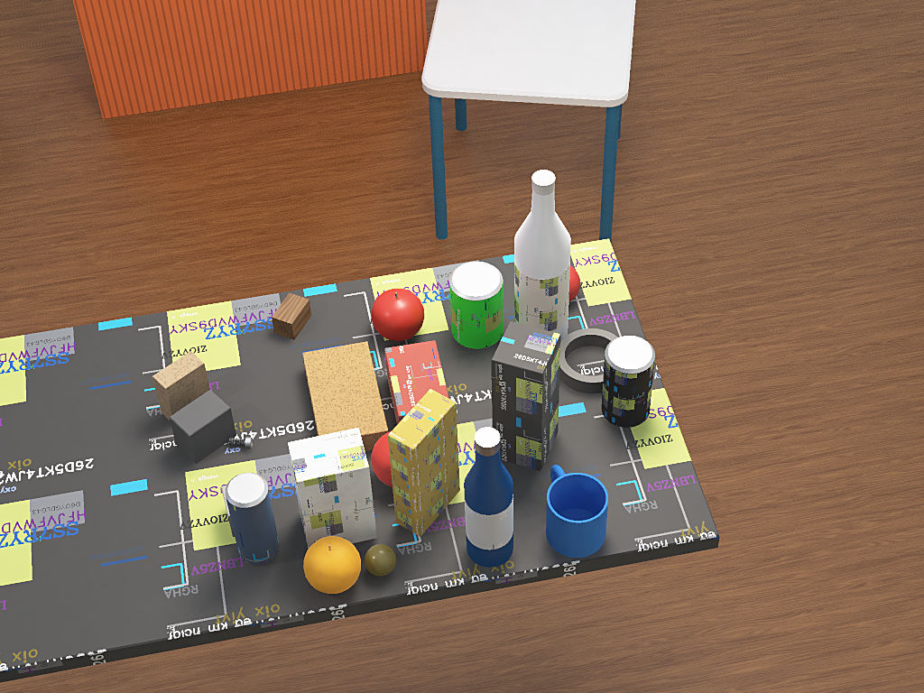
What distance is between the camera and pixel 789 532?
10.545 feet

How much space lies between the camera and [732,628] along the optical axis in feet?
10.089

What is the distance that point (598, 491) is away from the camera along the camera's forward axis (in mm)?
2058

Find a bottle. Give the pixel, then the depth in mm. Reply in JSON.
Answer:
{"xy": [542, 263], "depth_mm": 2156}

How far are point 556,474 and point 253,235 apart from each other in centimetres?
185.8

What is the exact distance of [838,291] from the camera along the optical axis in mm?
3636

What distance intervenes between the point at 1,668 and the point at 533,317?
2.733 feet

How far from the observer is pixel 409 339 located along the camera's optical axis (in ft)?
7.596

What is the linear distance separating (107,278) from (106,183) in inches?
12.64

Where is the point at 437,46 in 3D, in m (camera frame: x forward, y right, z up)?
(3.515, -0.054, 0.651)

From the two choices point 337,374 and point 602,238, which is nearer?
point 337,374

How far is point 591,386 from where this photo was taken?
2230mm

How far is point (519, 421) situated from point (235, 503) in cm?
38.1

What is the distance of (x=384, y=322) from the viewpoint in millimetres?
2269

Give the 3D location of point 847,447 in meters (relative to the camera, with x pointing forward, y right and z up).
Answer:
(3.349, 0.797, -0.208)

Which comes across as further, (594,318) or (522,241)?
(594,318)

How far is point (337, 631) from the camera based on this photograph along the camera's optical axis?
3094 mm

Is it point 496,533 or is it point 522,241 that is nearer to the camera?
point 496,533
